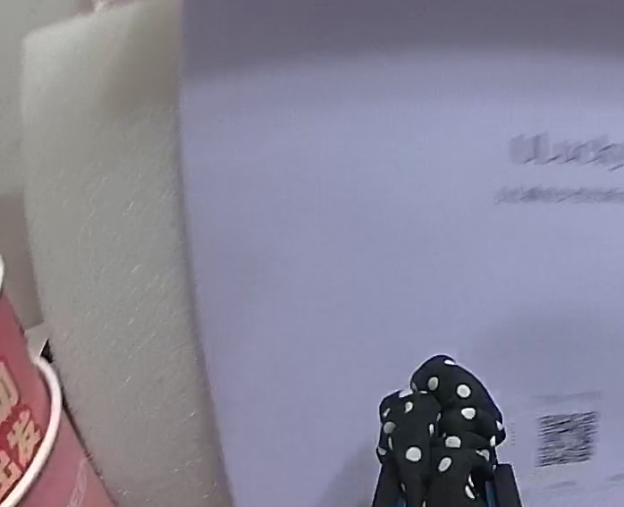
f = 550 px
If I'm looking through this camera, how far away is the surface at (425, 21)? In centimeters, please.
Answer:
It's about 14.4 centimeters away.
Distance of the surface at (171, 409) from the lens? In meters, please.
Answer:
Roughly 0.180 meters from the viewpoint.
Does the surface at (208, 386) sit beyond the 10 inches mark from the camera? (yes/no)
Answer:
no
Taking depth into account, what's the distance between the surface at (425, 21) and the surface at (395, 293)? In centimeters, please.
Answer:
That's roughly 7.9 centimeters.
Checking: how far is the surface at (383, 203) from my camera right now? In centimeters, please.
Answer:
Approximately 15.2 centimeters.
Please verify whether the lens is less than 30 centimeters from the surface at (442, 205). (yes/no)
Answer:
yes
